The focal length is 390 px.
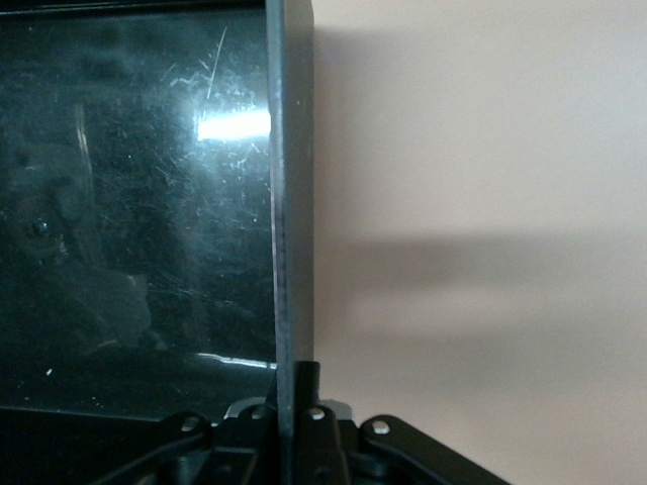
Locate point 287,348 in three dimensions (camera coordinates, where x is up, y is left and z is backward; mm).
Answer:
(-30, 11, -114)

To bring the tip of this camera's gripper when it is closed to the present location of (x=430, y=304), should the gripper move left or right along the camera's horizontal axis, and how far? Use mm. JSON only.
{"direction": "right", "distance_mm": 69}

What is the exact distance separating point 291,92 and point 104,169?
14.2 cm

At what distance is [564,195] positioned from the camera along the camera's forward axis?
0.683 feet

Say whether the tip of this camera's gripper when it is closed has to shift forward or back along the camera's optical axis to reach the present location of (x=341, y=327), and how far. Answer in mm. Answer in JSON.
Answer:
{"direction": "forward", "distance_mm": 60}

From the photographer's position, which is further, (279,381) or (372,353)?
(372,353)

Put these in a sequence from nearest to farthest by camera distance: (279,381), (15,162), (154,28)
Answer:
1. (279,381)
2. (154,28)
3. (15,162)

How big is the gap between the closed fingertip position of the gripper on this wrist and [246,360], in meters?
0.061

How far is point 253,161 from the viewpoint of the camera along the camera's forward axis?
19.3cm

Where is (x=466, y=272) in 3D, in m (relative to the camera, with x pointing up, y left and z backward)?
(-0.016, -0.078, -0.216)

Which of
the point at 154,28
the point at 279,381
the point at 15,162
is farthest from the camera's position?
the point at 15,162

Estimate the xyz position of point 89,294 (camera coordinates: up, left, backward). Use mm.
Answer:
(-28, 133, -218)

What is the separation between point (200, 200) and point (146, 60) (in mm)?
72

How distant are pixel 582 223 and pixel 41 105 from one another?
0.291 m

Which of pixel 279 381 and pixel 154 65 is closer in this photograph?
pixel 279 381

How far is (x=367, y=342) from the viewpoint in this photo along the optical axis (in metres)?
0.224

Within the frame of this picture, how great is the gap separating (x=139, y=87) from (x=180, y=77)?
2.2cm

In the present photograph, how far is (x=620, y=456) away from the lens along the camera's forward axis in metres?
0.226

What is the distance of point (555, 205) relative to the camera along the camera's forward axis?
20.9cm

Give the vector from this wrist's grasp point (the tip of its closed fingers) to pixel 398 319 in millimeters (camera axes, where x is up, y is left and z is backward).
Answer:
(17, -52, -58)

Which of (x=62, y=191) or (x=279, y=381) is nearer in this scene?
(x=279, y=381)

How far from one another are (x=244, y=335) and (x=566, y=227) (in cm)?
18.5

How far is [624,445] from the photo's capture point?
225 mm

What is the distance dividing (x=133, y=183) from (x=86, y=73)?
0.191 ft

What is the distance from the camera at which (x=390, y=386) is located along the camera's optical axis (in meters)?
0.227

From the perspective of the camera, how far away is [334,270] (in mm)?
220

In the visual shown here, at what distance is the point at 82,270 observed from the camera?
216 mm
